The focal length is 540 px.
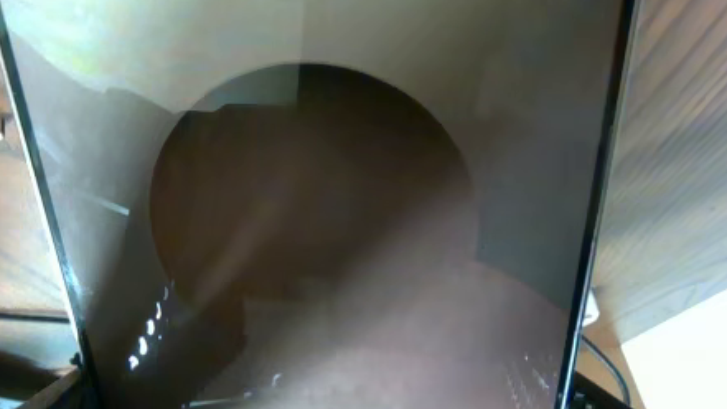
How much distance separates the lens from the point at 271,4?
6.3 centimetres

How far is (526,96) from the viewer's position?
67 mm

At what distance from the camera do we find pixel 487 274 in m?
0.076

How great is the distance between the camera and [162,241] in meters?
0.075

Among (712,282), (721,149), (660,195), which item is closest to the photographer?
(721,149)

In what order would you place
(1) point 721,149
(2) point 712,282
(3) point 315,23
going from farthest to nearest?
1. (2) point 712,282
2. (1) point 721,149
3. (3) point 315,23

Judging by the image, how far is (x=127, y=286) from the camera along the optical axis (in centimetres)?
7.8

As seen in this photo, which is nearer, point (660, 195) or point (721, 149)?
point (721, 149)

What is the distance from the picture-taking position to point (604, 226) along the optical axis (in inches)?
14.78

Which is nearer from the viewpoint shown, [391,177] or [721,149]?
[391,177]

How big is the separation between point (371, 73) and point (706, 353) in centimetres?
80.7

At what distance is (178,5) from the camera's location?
2.53 inches

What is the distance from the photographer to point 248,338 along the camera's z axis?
0.264 ft

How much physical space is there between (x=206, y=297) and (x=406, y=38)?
0.046 metres

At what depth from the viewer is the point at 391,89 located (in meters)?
0.067

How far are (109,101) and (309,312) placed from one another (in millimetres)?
40

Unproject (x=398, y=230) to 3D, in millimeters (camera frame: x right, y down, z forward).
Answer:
(5, 4, 74)

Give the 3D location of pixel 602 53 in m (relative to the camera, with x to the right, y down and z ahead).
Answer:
(0.028, -0.018, 0.065)

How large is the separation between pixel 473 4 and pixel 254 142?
3.2cm

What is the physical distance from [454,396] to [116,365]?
0.053 meters

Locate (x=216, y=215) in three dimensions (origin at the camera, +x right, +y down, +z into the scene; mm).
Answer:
(-21, 2, 74)

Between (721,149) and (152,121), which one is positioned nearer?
(152,121)
